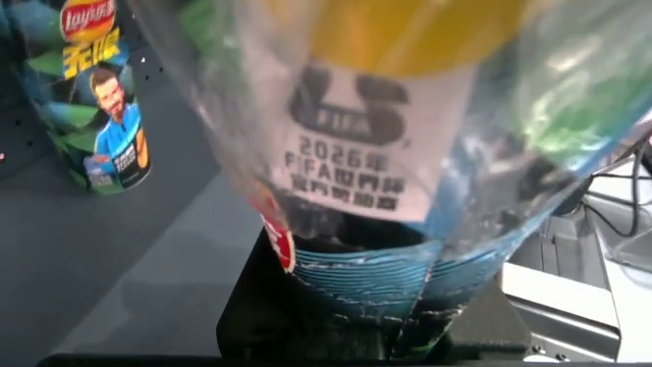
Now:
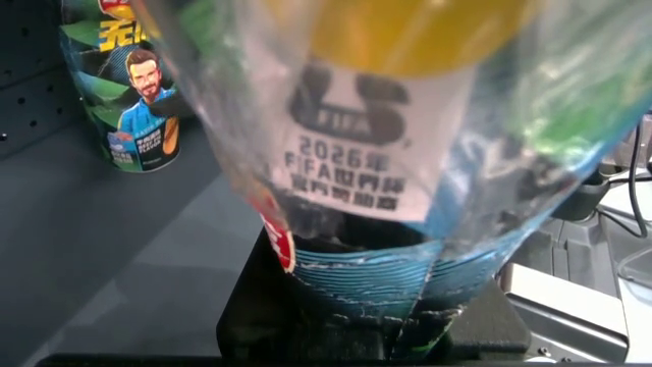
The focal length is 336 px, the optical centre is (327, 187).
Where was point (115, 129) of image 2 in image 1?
[91, 154]
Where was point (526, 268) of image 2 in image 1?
[517, 266]
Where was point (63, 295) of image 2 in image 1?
[40, 330]
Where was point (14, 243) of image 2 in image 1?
out of view
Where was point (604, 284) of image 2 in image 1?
[594, 277]
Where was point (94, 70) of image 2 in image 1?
[64, 99]
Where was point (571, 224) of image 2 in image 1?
[557, 219]
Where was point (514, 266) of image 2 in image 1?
[505, 264]
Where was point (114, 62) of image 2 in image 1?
[80, 87]
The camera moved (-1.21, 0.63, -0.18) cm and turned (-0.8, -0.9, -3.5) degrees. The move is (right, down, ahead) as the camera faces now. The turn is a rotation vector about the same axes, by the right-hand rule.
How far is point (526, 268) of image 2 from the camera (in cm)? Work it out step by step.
In image 1: (517, 266)
Lens distortion: small
Without the rotation = (517, 266) rotated by (0.8, 0.9, 3.5) degrees = (518, 273)
Shift in x = 518 - 526 = -8 px, too small to triangulate
Depth ~ 43.4 cm
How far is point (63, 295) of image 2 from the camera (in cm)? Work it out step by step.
In image 1: (40, 330)
Lens distortion: small
Without the rotation = (40, 330) rotated by (0.8, 0.9, 3.5) degrees = (43, 305)
Shift in x = 43 - 63 = -20 px
Pixels from centre = 43 - 327 = -284 px
Depth = (focal length * move right - pixels from centre * move ahead) / shift = (336 * (-1.21) - (-284) * (-0.18)) / (-20) = (-406.56 - 51.12) / (-20) = -457.68 / (-20) = 22.9 cm
